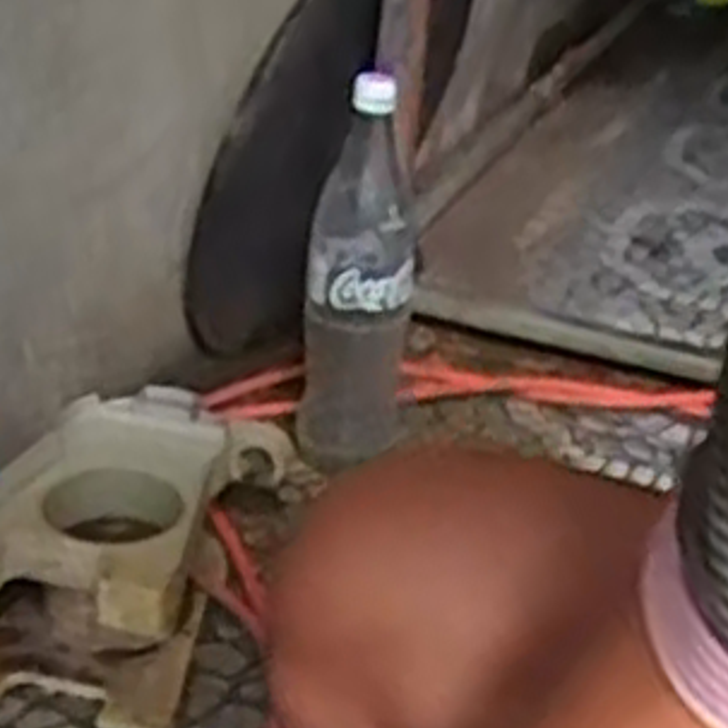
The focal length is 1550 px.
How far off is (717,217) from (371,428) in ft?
2.422

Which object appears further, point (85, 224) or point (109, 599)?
point (85, 224)

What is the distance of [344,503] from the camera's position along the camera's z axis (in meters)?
0.534

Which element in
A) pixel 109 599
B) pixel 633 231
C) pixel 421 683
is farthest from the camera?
pixel 633 231

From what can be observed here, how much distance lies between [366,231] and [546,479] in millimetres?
671

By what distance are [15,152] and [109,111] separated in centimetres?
12.9

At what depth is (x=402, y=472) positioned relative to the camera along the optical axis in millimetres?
541

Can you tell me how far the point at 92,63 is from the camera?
1.082 meters

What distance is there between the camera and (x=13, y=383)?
104.5 centimetres

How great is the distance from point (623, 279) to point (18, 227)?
2.679 ft

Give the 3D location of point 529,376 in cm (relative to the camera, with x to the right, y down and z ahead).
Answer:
(15.2, 1.1, 142.6)

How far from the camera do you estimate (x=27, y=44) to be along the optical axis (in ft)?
3.238

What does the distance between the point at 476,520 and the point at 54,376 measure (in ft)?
1.998

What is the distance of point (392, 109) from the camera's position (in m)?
1.178

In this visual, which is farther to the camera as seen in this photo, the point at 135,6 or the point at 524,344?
the point at 524,344

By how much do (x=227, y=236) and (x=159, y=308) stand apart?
0.091 metres

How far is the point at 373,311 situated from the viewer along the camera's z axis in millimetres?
1209

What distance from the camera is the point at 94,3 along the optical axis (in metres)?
1.063

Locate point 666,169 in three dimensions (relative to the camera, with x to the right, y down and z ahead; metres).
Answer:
(0.384, -0.247, 1.987)

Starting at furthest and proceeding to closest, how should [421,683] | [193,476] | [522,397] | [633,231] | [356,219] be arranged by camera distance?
[633,231] > [522,397] > [356,219] > [193,476] > [421,683]

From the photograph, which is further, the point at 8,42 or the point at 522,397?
the point at 522,397

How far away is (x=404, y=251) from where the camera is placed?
120.9 centimetres

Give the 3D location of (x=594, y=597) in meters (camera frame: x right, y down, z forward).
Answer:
(0.078, 0.079, 0.530)
